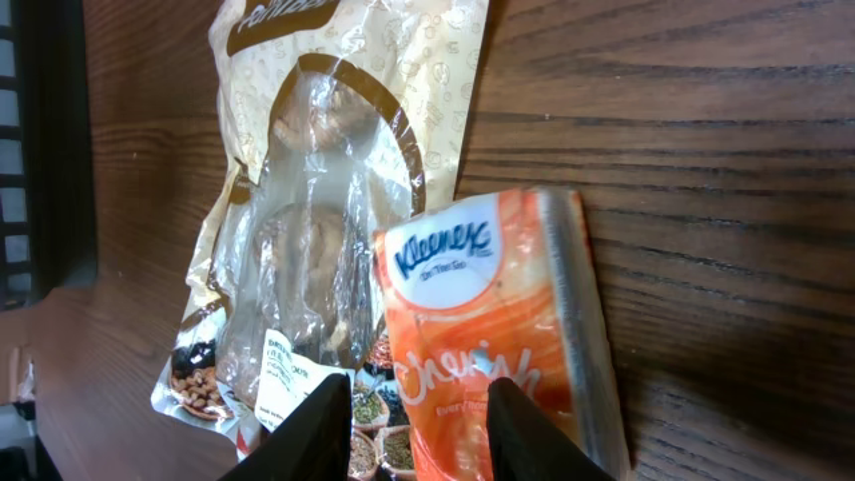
Question: I want to know the distance between the gripper fingertips and the beige snack pouch at (x=345, y=72). In cm, please. Return JSON.
Answer: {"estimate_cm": 9}

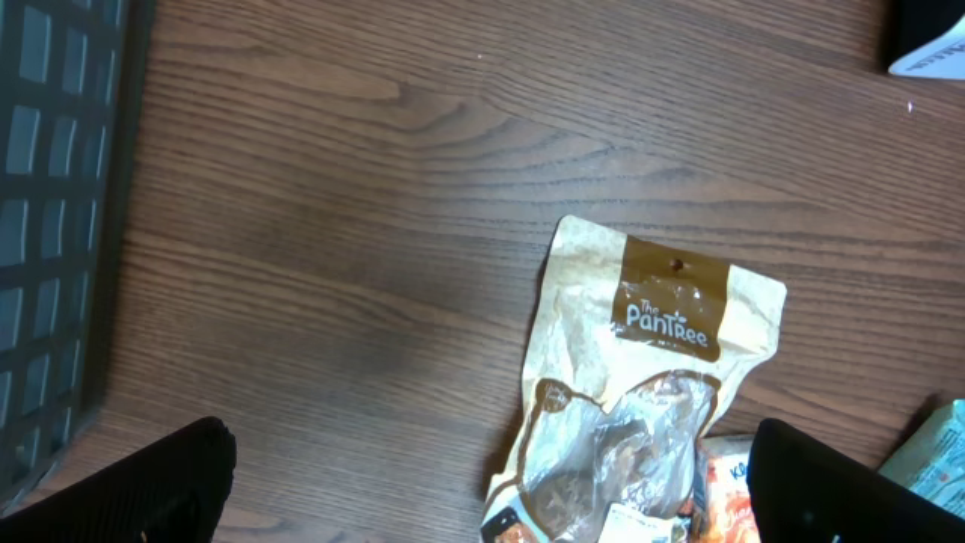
Question: I want to know the distance between the gripper fingertips and the teal packet. In cm, please. Return JSON.
Answer: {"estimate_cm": 37}

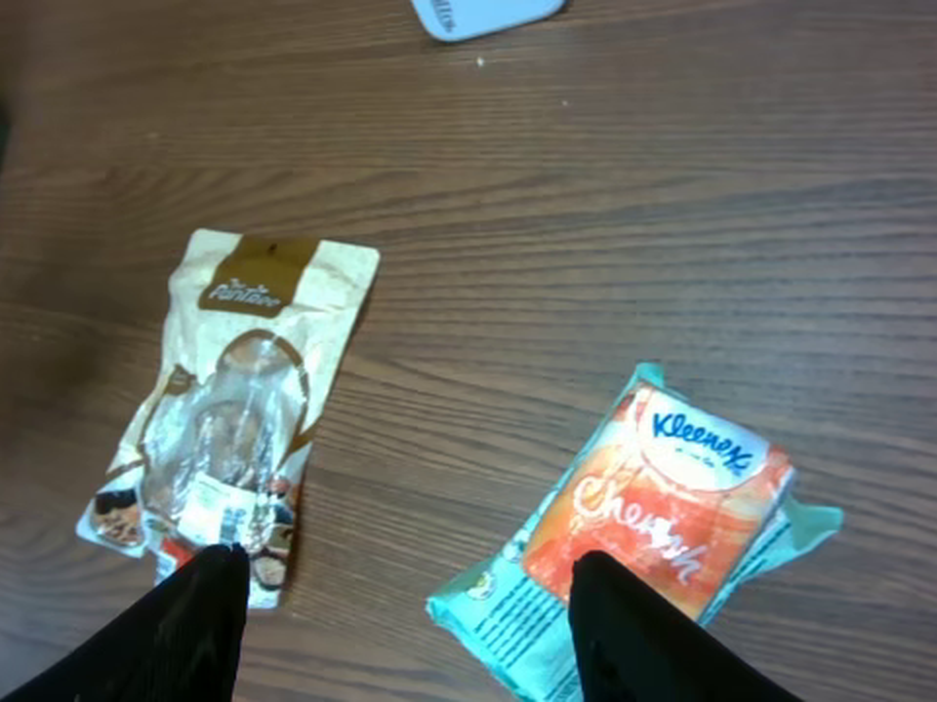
Question: I want to know the distance between the gripper fingertips and the teal packet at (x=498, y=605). In cm, please. Return JSON.
Answer: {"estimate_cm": 14}

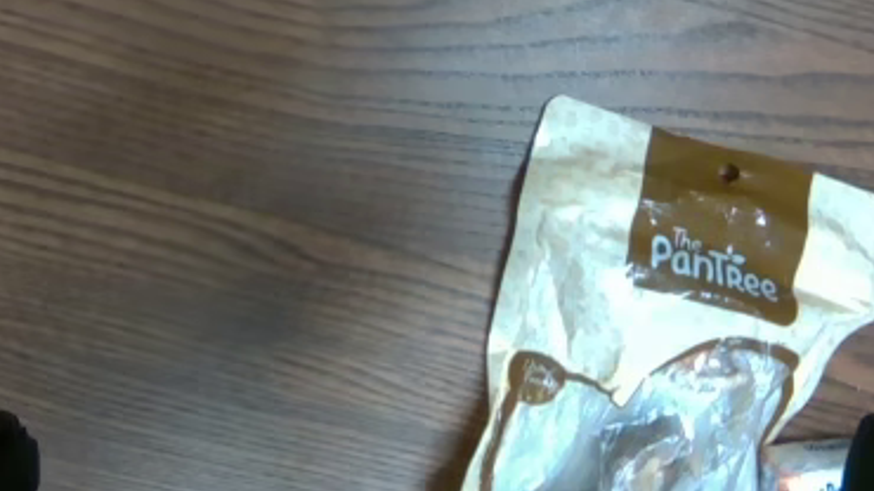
Question: I want to know the distance between the gripper fingertips and the beige snack pouch at (x=700, y=263). In cm, please. Return JSON.
Answer: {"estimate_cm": 22}

